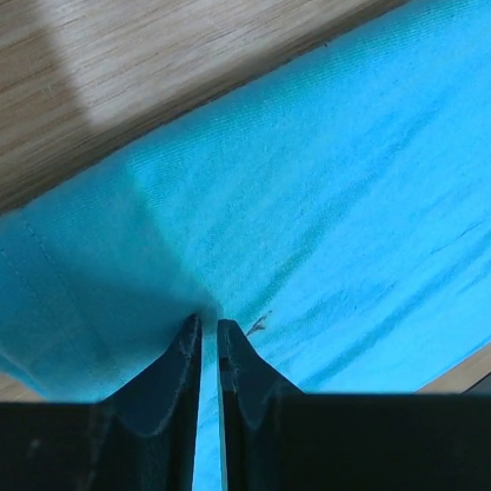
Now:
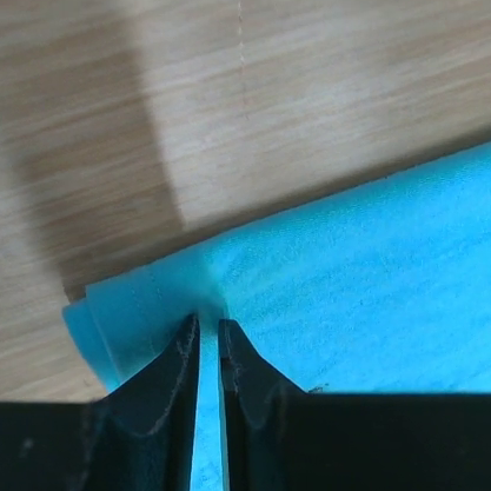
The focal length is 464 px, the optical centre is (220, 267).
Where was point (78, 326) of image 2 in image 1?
moved
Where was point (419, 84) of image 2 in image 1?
out of view
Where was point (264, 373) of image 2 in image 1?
on the gripper
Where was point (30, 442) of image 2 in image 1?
on the gripper
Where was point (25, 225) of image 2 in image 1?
out of view
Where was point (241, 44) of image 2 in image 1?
out of view
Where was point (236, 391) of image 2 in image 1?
on the gripper
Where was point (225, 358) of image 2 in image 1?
on the gripper
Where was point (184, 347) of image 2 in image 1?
on the gripper
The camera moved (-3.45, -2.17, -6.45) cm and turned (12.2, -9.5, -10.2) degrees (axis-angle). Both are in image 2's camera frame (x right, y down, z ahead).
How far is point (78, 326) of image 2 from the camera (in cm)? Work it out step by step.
In image 1: it moved, so can't triangulate
Depth by eye ≈ 13.1 cm
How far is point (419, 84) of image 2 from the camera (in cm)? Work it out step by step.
In image 1: out of view, so can't triangulate
Depth by eye ≈ 12.8 cm
